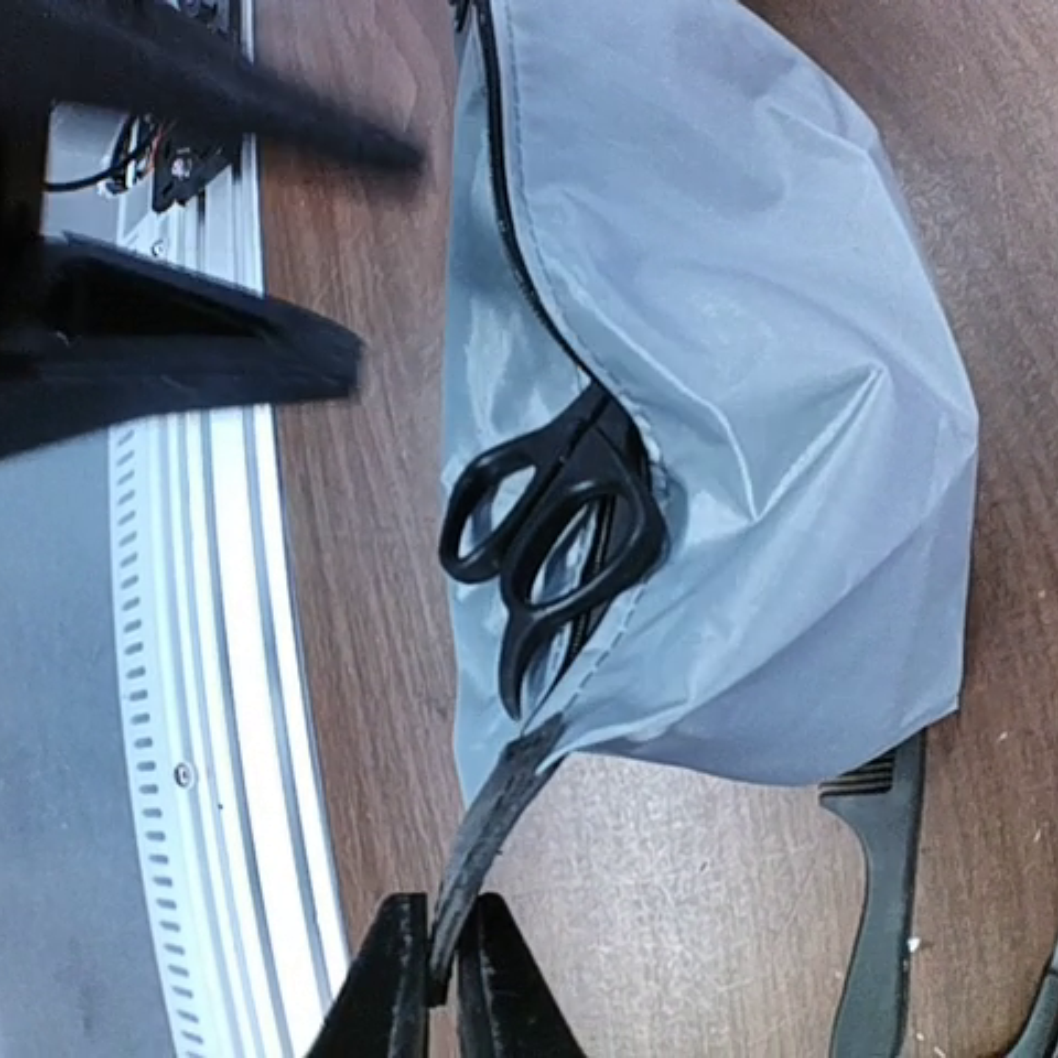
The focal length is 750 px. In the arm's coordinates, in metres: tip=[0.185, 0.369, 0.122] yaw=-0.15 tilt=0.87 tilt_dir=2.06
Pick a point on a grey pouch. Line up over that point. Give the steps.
Grey pouch: pixel (598, 208)
Going straight down, the gripper lands at: (684, 810)
Offset right in the image ≈ 0.025 m (as if seen from straight overhead; perspective puts the point's pixel left of the landing spot)
Offset up in the image ≈ 0.112 m
Image right, in the arm's axes = (cos(yaw), sin(yaw)) = (cos(-0.15), sin(-0.15)) = (0.989, -0.149)
Image up, in the arm's axes = (-sin(yaw), cos(yaw)) = (0.149, 0.989)
Move = offset right · image right + offset up · image up = 0.025 · (0.989, -0.149) + 0.112 · (0.149, 0.989) = (0.041, 0.107) m
Target = tip + move = (0.185, 0.369) + (0.041, 0.107) = (0.226, 0.476) m
Distance to move = √(0.041² + 0.107²) = 0.115 m
Lined up to begin with (within 0.02 m)? 0.115 ≥ 0.02, so no
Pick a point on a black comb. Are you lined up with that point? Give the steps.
Black comb: pixel (876, 799)
Going straight down, the gripper lands at: (684, 810)
Offset right in the image ≈ 0.051 m
Offset up in the image ≈ 0.002 m
Image right, in the arm's axes = (cos(yaw), sin(yaw)) = (cos(-0.15), sin(-0.15)) = (0.989, -0.149)
Image up, in the arm's axes = (-sin(yaw), cos(yaw)) = (0.149, 0.989)
Move = offset right · image right + offset up · image up = 0.051 · (0.989, -0.149) + 0.002 · (0.149, 0.989) = (0.051, -0.006) m
Target = tip + move = (0.185, 0.369) + (0.051, -0.006) = (0.236, 0.363) m
Distance to move = √(0.051² + (-0.006)²) = 0.051 m
Lined up (within 0.02 m)? 0.051 ≥ 0.02, so no
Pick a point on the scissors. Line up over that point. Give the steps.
Scissors: pixel (587, 461)
Going straight down, the gripper lands at: (684, 810)
Offset right in the image ≈ 0.016 m (as if seen from straight overhead; perspective puts the point's pixel left of the landing spot)
Offset up in the image ≈ 0.068 m
Image right, in the arm's axes = (cos(yaw), sin(yaw)) = (cos(-0.15), sin(-0.15)) = (0.989, -0.149)
Image up, in the arm's axes = (-sin(yaw), cos(yaw)) = (0.149, 0.989)
Move = offset right · image right + offset up · image up = 0.016 · (0.989, -0.149) + 0.068 · (0.149, 0.989) = (0.026, 0.065) m
Target = tip + move = (0.185, 0.369) + (0.026, 0.065) = (0.211, 0.434) m
Distance to move = √(0.026² + 0.065²) = 0.070 m
Lined up to begin with (within 0.02 m)? 0.070 ≥ 0.02, so no
